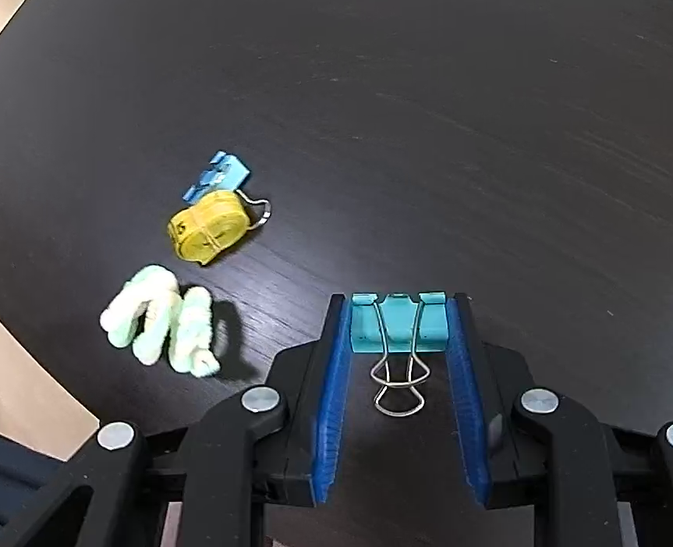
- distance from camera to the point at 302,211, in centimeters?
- The camera is 18.2 cm from the point at 302,211.
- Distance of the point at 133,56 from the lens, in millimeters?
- Maybe 215 mm.
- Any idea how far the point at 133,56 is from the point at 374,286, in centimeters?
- ~17.1 cm
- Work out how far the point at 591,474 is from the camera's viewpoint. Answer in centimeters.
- Estimated at 6.2 cm.
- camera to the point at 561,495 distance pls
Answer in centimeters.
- I'd say 5.9 cm.
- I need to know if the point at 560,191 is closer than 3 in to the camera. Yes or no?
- No
